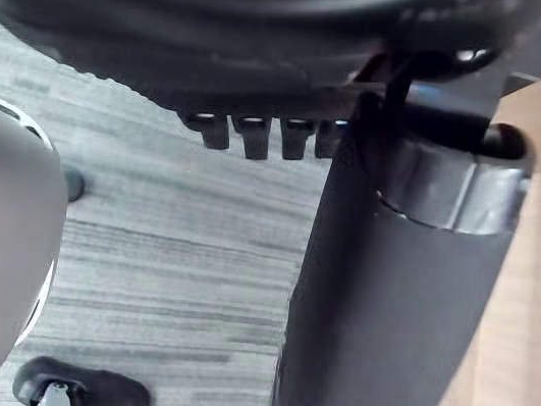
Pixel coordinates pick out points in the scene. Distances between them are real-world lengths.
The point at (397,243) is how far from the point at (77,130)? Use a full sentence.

Measured in 3D, the distance from the point at (77,130) to the point at (397,243) is 641 millimetres.

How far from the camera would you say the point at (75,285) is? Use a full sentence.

The distance between the lens and the point at (75,285) is 546 millimetres.

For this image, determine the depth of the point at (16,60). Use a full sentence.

The distance between the camera and the point at (16,60) comes out to 549 millimetres.

